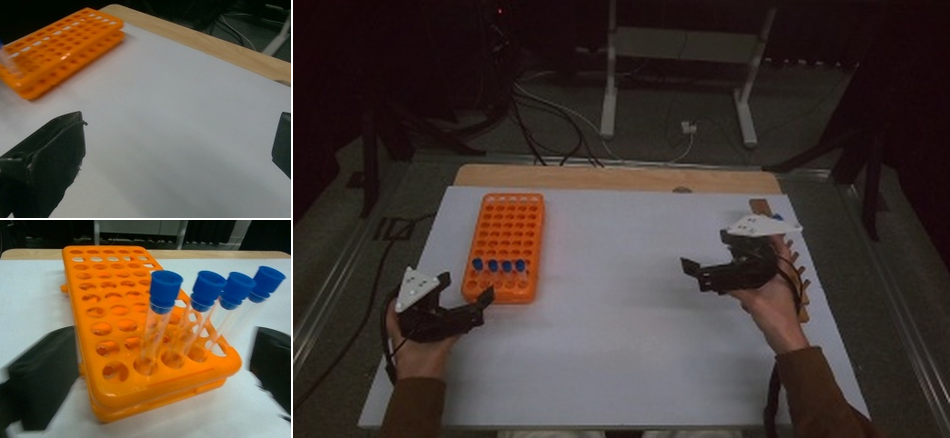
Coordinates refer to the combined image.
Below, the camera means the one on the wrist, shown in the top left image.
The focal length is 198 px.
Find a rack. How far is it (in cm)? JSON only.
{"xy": [56, 50], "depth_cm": 35.0}
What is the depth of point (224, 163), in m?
0.250
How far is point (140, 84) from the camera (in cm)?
35.2
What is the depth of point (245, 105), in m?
0.308
